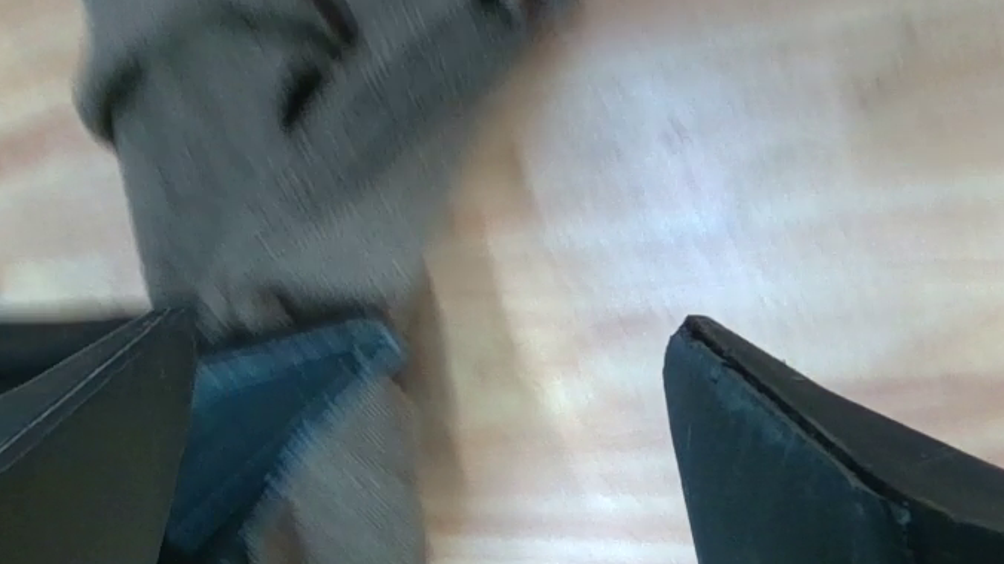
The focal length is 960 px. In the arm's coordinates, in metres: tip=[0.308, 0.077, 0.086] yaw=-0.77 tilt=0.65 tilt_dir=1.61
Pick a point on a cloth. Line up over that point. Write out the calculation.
Cloth: pixel (317, 20)
Where the gripper would land: (590, 170)
Error right in the picture: about -0.055 m
Error up in the picture: about 0.031 m
Picture right, in the arm's axes = (cos(yaw), sin(yaw)) = (cos(-0.77), sin(-0.77)) = (0.718, -0.696)
Picture up, in the arm's axes = (-sin(yaw), cos(yaw)) = (0.696, 0.718)
Move = error right * picture right + error up * picture up = -0.055 * (0.718, -0.696) + 0.031 * (0.696, 0.718) = (-0.018, 0.061) m
New position = tip + move = (0.308, 0.077) + (-0.018, 0.061) = (0.290, 0.138) m
Distance to move = sqrt((-0.018)^2 + 0.061^2) = 0.064 m
Lined up to begin with (within 0.02 m)? 0.064 >= 0.02, so no
